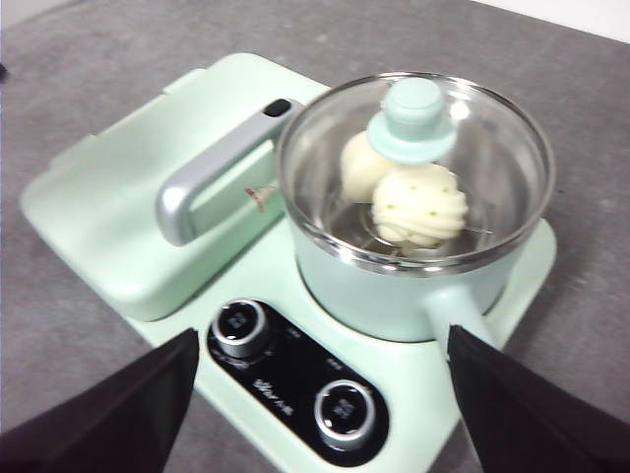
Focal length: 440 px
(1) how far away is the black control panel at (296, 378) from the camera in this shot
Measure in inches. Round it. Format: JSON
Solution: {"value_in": 11}
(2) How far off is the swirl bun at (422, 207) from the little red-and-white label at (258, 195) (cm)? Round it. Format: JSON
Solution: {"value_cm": 13}
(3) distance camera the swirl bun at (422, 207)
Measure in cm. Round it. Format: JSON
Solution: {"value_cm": 26}
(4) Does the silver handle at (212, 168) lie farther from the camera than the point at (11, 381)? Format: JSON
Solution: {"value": false}
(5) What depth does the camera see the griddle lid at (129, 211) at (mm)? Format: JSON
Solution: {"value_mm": 324}
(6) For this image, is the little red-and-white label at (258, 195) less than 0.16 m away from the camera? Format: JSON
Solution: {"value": false}
